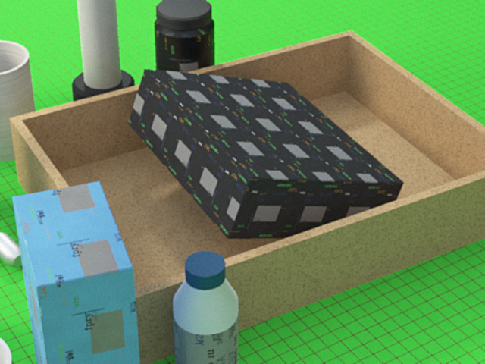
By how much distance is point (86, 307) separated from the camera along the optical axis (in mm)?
705

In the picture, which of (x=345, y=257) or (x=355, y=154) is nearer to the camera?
(x=345, y=257)

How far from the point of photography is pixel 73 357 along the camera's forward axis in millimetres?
726

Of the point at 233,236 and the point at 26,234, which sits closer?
the point at 26,234

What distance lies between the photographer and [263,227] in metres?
0.904

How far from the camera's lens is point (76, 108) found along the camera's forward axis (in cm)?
104.5

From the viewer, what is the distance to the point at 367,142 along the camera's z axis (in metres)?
1.125

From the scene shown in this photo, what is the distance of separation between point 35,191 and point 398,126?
0.395 m

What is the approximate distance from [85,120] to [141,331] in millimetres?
300

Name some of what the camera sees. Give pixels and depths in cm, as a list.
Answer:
- box [257, 154]: 91.6 cm

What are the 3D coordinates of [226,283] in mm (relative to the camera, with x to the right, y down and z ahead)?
(-12, 76, 784)

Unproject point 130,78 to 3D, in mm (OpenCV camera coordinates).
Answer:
(-125, -115, 1170)

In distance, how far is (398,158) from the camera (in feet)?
3.609

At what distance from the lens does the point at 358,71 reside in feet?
3.863

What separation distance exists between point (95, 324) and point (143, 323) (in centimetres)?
11.6

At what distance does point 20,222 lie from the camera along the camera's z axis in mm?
738

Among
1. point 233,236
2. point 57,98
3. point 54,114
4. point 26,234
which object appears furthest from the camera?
point 57,98

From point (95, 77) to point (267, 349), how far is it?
41.4 cm
